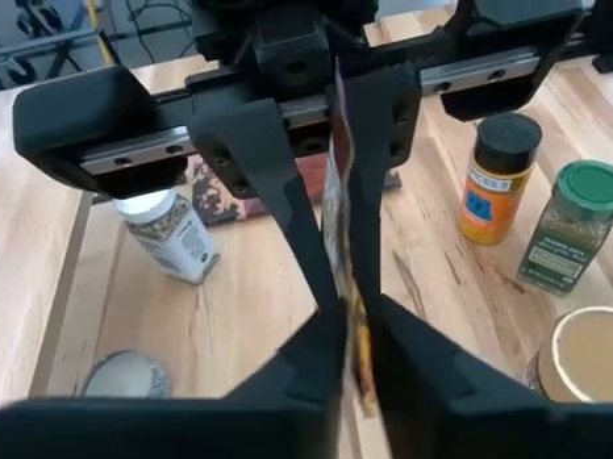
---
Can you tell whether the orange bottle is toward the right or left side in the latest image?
right
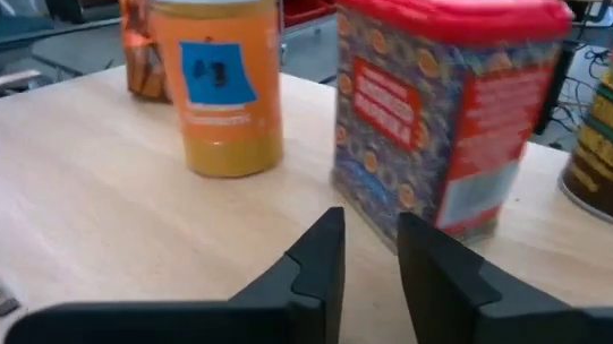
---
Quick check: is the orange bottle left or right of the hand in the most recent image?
left
